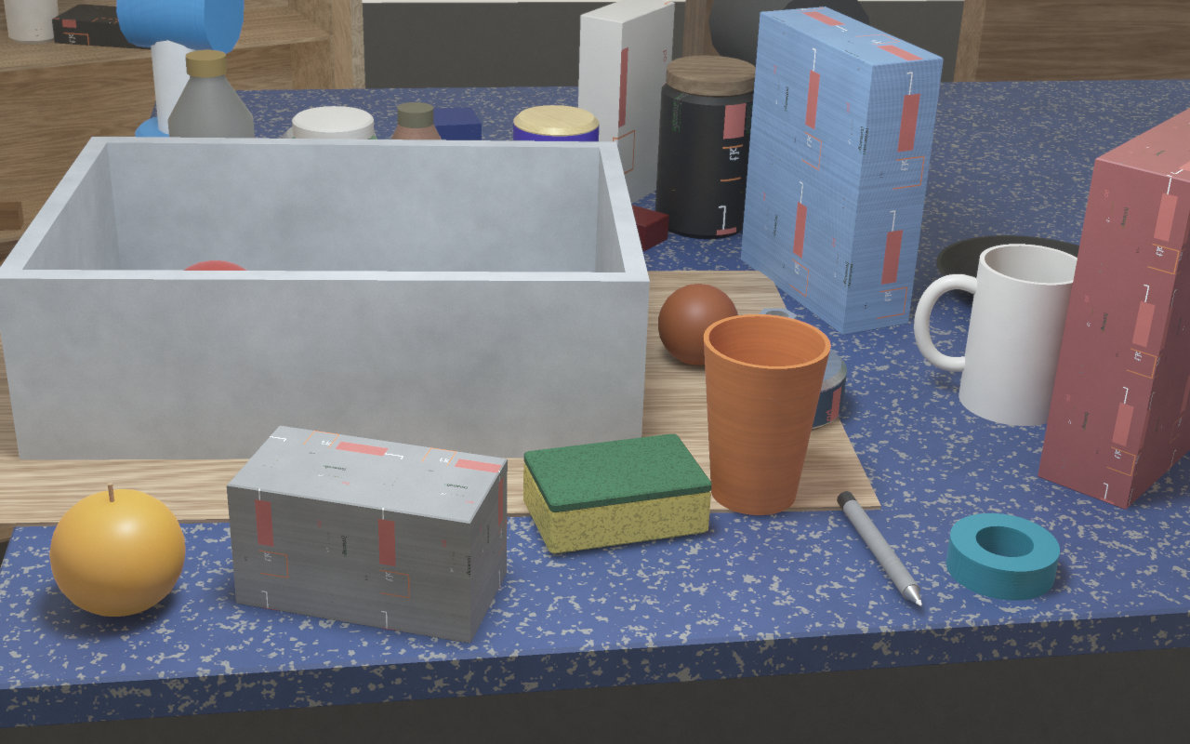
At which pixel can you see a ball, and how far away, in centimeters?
(692, 320), 107.2 centimeters

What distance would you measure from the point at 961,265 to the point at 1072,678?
3.467ft

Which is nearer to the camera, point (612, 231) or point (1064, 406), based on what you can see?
point (1064, 406)

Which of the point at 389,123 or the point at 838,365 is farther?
the point at 389,123

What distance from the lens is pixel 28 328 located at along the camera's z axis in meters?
0.921

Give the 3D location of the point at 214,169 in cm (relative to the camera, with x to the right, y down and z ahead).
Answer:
(-27.6, -14.6, 114.1)

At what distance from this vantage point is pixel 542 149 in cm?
115.0

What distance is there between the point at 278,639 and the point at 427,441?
0.643ft

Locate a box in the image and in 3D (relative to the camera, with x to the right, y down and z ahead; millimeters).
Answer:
(370, 532), at (-113, 81, 796)

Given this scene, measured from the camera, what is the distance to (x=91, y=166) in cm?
108.2

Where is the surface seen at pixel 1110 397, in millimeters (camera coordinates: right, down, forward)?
(306, 15, 935)

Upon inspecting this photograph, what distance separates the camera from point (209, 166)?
1139mm

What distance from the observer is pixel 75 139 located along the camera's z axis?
7.656 ft

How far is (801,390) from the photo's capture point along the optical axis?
34.95 inches

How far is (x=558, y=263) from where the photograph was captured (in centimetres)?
119.1

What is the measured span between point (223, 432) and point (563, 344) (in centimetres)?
21.5

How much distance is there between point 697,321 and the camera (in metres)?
1.072

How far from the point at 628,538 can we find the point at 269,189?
42.9 centimetres

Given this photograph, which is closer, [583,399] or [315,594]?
[315,594]
